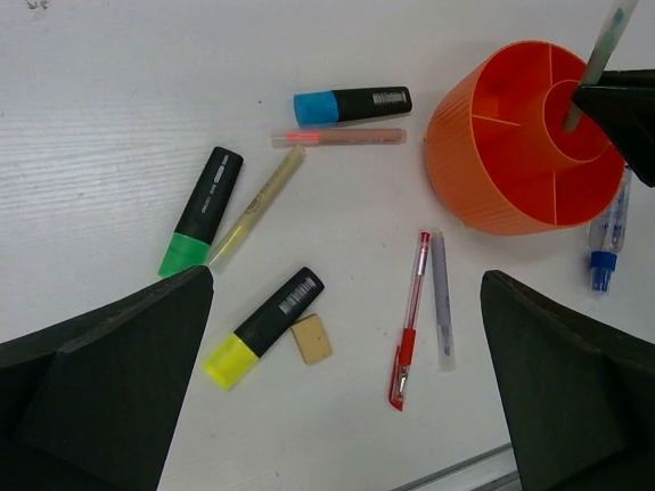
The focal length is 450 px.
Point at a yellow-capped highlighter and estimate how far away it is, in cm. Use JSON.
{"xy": [242, 350], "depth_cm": 31.5}
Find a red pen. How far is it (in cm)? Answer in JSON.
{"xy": [403, 356], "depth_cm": 36.5}
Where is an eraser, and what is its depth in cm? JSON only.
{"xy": [310, 333], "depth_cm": 33.8}
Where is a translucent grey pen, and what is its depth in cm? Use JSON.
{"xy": [447, 358], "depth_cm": 38.3}
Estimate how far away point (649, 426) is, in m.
0.062
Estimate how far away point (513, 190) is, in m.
0.373
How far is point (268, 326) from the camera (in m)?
0.325
